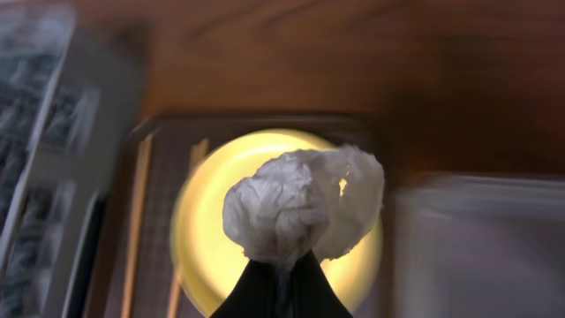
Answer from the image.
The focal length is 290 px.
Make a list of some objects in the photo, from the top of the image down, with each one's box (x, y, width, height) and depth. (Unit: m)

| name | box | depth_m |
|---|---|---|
| dark brown tray | [84, 116, 310, 202] | 0.312 |
| yellow bowl | [170, 130, 211, 186] | 0.265 |
| wooden chopstick | [121, 133, 32, 185] | 0.314 |
| wooden chopstick | [167, 139, 42, 179] | 0.301 |
| gray plastic container | [396, 176, 169, 142] | 0.225 |

